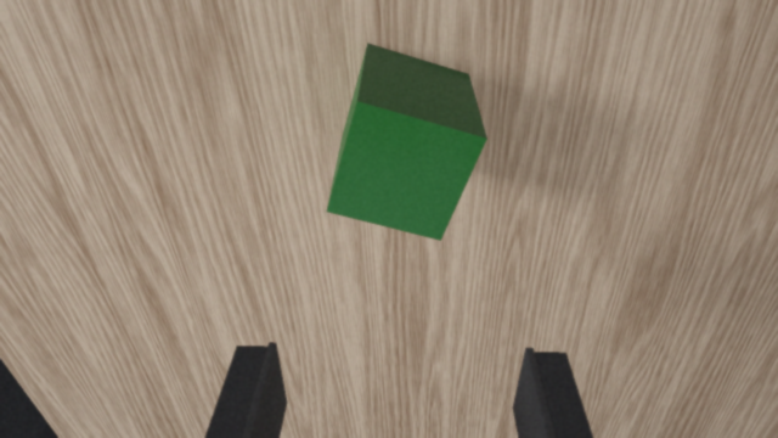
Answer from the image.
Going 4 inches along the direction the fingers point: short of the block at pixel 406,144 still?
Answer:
no
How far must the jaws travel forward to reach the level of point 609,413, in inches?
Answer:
3.9 inches
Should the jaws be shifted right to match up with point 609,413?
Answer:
yes
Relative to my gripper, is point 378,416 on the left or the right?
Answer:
left
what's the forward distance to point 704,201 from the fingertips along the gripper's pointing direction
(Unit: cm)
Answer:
9.7 centimetres
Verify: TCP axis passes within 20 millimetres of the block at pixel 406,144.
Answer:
no
